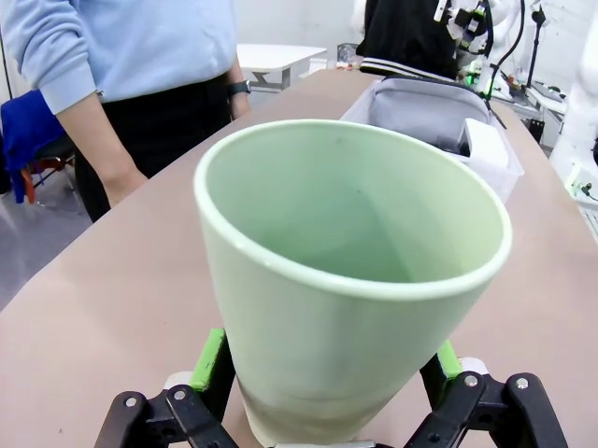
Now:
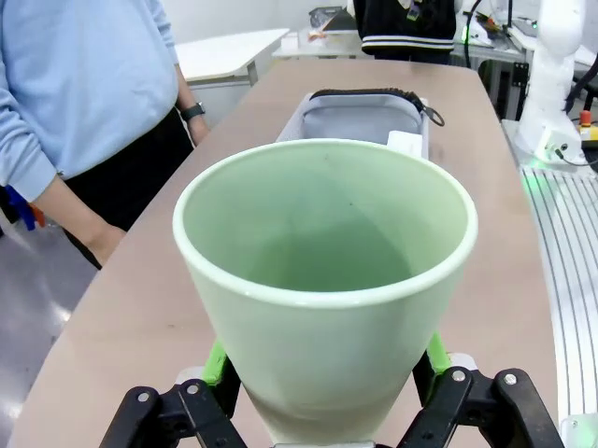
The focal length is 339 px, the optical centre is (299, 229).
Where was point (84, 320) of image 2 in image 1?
[92, 249]
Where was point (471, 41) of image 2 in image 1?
[494, 93]
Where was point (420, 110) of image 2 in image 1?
[489, 109]
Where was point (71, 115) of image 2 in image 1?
[132, 32]
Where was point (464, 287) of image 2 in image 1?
[547, 265]
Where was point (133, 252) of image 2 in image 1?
[169, 188]
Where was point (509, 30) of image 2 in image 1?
[528, 90]
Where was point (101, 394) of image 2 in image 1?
[102, 339]
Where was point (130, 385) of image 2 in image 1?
[151, 332]
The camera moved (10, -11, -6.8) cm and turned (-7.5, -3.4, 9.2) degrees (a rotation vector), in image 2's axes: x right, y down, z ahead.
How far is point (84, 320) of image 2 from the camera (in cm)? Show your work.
In image 1: (92, 249)
Lens distortion: too large to triangulate
Depth ~ 37.7 cm
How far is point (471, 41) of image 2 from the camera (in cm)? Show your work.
In image 1: (494, 93)
Lens distortion: too large to triangulate
Depth ~ 138.4 cm
